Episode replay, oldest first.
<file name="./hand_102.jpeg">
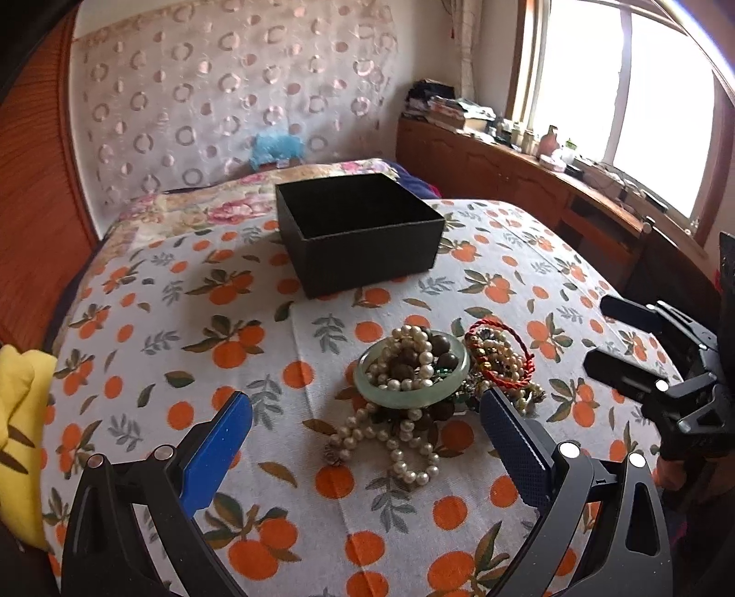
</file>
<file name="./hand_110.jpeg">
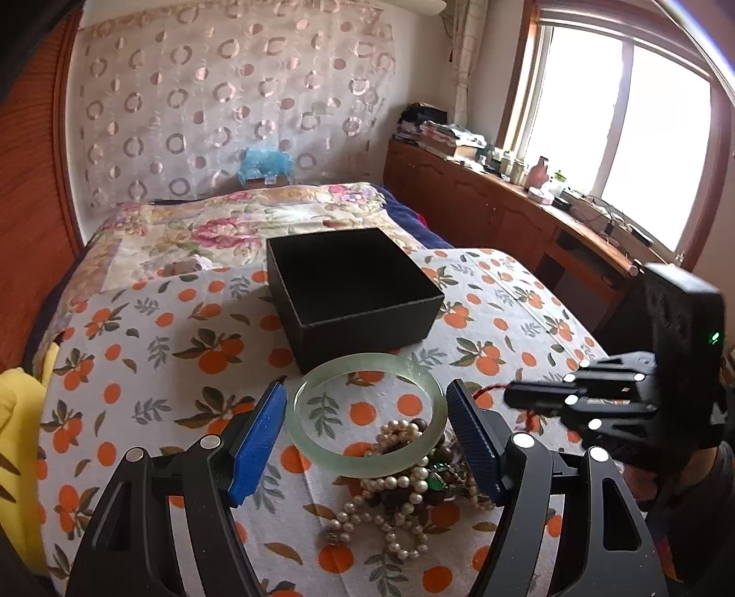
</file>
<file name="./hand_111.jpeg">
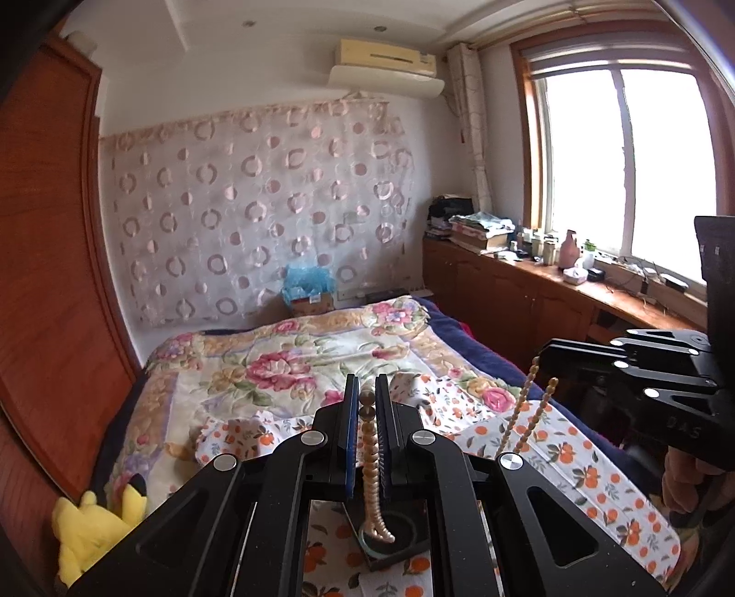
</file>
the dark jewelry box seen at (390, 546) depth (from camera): 9 inches
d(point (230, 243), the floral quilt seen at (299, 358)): 44 inches
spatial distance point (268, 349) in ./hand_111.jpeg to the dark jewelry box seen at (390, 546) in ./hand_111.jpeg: 43 inches
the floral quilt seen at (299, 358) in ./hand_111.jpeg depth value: 45 inches
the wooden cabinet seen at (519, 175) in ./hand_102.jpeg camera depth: 47 inches
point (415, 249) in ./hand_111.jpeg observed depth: 89 inches
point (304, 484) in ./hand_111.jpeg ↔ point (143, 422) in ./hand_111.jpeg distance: 38 inches
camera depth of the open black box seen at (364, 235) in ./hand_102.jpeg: 8 inches
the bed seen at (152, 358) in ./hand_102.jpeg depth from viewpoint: 7 inches
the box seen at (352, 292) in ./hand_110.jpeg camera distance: 12 inches
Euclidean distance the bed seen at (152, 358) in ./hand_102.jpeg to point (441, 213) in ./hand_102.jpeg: 15 inches
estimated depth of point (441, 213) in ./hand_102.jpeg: 15 inches
